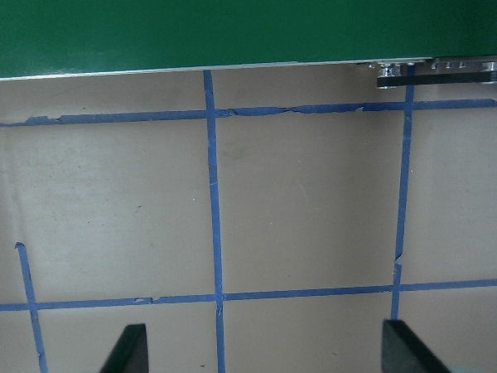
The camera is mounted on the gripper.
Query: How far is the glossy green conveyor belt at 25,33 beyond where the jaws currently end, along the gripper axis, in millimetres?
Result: 217
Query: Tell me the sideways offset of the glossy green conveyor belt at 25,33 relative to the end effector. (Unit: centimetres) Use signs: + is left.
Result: +20.9
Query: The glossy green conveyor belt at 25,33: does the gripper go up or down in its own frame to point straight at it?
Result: up
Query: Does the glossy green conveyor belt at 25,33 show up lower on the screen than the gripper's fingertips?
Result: no
